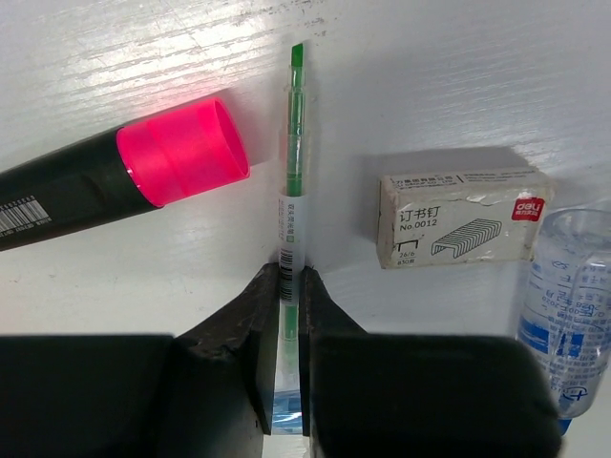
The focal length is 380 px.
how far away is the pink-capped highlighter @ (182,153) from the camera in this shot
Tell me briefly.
The pink-capped highlighter @ (182,153) sits 10.8 cm from the camera.
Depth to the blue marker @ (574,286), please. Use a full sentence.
The blue marker @ (574,286) appears at a camera distance of 12.3 cm.
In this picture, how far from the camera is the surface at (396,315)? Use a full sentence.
Along the camera's viewing axis, the surface at (396,315) is 16.2 cm out.
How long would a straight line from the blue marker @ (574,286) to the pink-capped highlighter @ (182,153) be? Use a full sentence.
A straight line from the blue marker @ (574,286) to the pink-capped highlighter @ (182,153) would be 13.2 cm long.
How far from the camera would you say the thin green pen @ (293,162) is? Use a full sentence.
Looking through the camera, the thin green pen @ (293,162) is about 12.1 cm away.
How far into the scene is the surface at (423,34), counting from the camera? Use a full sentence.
The estimated depth of the surface at (423,34) from the camera is 10.6 cm.
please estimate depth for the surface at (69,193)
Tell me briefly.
The surface at (69,193) is at a depth of 11.6 cm.
